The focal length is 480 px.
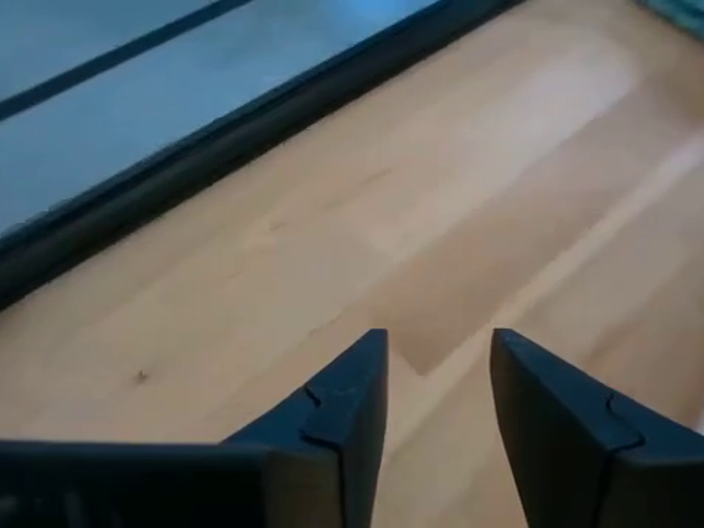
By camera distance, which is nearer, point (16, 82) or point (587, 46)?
point (587, 46)

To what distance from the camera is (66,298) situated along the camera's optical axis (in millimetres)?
221

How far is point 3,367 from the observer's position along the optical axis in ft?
0.68

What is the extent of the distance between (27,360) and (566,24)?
0.37 meters

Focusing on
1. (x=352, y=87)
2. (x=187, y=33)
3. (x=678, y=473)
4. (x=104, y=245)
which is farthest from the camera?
(x=187, y=33)

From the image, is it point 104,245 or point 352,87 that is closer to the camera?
point 104,245

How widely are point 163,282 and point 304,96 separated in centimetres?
12.2

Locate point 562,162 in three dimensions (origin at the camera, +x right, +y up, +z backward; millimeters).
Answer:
(119, 58, -261)

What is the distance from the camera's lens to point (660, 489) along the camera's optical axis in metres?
0.04

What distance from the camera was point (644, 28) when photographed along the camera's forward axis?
315mm

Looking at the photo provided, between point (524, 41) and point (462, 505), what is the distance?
0.28m

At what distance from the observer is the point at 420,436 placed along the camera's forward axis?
0.638 feet

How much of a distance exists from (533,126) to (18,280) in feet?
0.90

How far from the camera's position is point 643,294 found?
8.84 inches

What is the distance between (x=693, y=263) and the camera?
0.762ft

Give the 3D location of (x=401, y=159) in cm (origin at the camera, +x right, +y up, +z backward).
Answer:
(2.7, 5.8, -26.0)

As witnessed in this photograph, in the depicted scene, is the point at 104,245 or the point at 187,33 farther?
the point at 187,33

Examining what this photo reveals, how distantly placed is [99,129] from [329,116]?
1285 millimetres

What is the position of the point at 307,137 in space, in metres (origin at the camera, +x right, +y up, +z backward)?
(-0.024, 0.070, -0.266)

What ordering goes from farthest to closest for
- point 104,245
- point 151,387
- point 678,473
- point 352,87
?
point 352,87, point 104,245, point 151,387, point 678,473

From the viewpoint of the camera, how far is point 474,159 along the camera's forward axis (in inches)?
10.28

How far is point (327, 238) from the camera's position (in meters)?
0.24

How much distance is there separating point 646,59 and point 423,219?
0.20m
